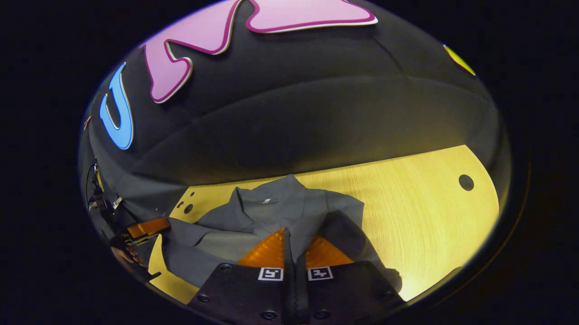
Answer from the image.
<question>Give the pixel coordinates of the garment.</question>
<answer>(271, 212)</answer>
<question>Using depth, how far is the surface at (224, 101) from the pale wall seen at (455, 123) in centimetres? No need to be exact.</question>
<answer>The camera can't see the pale wall from here.</answer>
